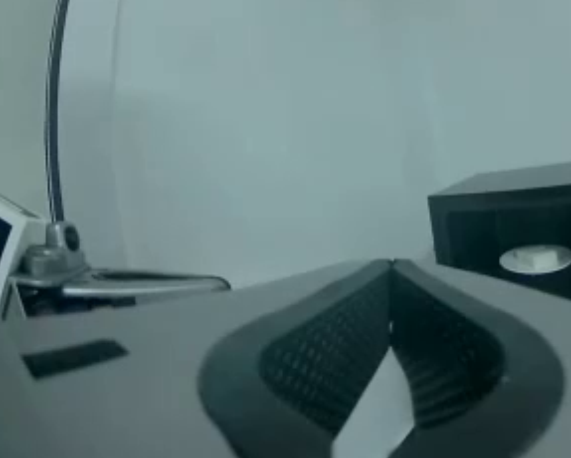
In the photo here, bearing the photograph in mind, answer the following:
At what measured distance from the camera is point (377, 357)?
115mm

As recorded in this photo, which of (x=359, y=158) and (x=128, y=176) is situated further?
(x=359, y=158)

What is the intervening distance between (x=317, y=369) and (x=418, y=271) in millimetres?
45

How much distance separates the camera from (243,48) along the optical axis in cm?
69.9

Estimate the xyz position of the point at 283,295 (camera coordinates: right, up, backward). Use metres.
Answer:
(-0.001, -0.020, -0.100)

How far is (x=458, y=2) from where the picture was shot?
2.350 ft

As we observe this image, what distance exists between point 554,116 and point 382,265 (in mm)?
959

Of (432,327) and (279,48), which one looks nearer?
(432,327)

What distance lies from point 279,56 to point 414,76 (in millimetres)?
524

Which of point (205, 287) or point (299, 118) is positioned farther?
point (299, 118)

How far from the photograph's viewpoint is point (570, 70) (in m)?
0.526

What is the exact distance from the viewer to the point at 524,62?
62.6 centimetres

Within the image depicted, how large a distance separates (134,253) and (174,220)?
0.102 meters

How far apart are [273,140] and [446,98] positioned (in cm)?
63.4

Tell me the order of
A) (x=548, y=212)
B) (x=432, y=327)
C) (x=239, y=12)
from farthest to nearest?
(x=239, y=12)
(x=548, y=212)
(x=432, y=327)

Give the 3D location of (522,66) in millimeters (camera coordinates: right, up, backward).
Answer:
(717, 470, -635)

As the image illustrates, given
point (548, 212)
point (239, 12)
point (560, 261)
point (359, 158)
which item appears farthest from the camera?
point (359, 158)

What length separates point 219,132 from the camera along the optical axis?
2.290 feet

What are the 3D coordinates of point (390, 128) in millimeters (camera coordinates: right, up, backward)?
(374, 358, -1017)

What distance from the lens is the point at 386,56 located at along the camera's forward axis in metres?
0.984

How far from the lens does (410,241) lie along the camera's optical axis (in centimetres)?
109.8

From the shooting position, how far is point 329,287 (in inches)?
4.02

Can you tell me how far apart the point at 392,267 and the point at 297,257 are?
731 mm
